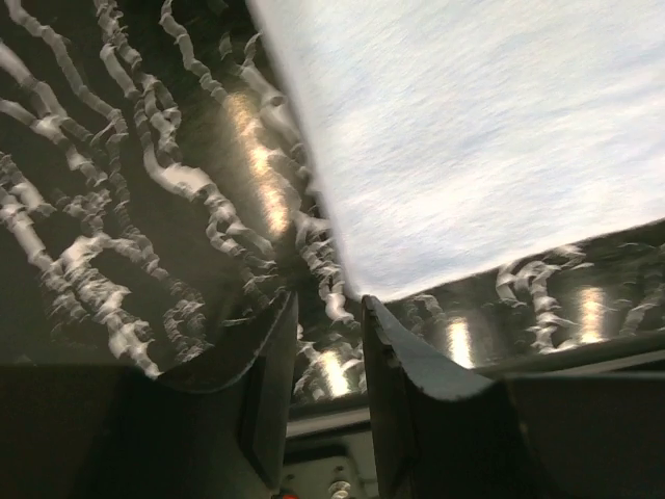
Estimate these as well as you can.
### camera to the surface at <78, 171> distance pls
Round it.
approx. 8 inches

### In this picture, how far from the camera is the surface at <543, 55>? Round it.
approx. 7 inches

### What's the 3D distance the surface at <458, 160> to the surface at <189, 457>? Round it.
approx. 8 inches

